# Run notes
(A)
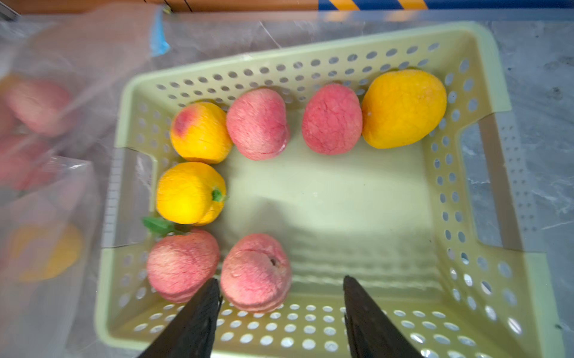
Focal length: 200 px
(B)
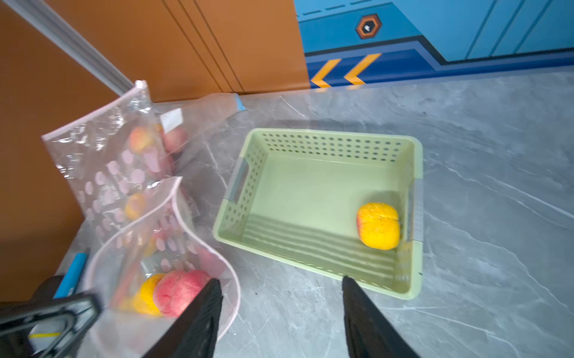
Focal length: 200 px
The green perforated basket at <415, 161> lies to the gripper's right.
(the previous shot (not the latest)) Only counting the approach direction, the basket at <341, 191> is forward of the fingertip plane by 119 millimetres.
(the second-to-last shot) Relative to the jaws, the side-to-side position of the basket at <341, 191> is 62 millimetres right.
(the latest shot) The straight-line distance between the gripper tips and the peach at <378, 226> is 245 millimetres.
